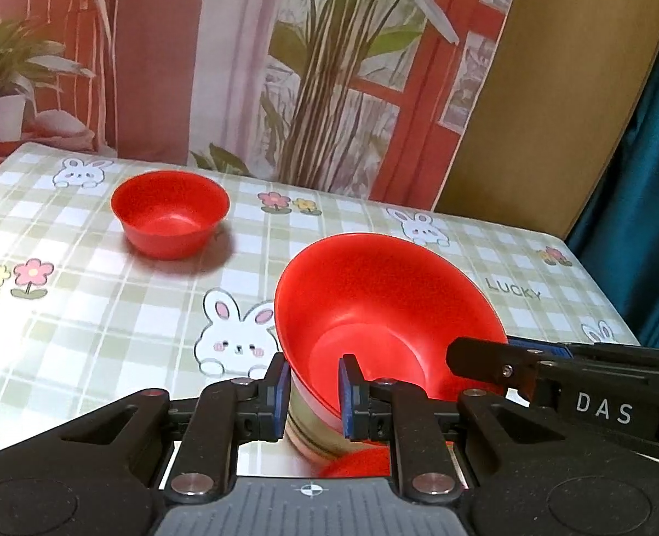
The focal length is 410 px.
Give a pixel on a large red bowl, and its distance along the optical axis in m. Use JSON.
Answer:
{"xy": [386, 301], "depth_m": 0.232}

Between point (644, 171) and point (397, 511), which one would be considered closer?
point (397, 511)

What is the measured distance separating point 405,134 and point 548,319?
0.302 meters

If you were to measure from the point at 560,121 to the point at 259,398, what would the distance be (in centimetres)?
61.6

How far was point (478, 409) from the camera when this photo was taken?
8.4 centimetres

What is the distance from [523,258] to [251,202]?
0.378 m

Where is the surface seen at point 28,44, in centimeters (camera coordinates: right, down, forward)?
(-37.6, -28.0, 35.3)

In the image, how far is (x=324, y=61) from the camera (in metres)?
0.455

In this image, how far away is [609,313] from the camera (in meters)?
0.491

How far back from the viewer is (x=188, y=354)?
0.943 ft

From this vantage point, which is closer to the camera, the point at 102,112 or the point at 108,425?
the point at 108,425

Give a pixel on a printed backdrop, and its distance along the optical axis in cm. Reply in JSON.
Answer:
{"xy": [211, 33], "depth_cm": 41.1}

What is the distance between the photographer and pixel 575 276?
542 mm

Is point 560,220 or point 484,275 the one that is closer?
point 484,275

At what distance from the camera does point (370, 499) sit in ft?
0.185

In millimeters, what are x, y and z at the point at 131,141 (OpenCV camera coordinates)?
(-273, -175, 503)

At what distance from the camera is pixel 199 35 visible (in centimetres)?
41.1

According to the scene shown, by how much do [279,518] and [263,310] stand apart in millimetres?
294

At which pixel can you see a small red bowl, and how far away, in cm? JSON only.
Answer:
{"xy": [171, 214], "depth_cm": 39.4}

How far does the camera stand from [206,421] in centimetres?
7.8
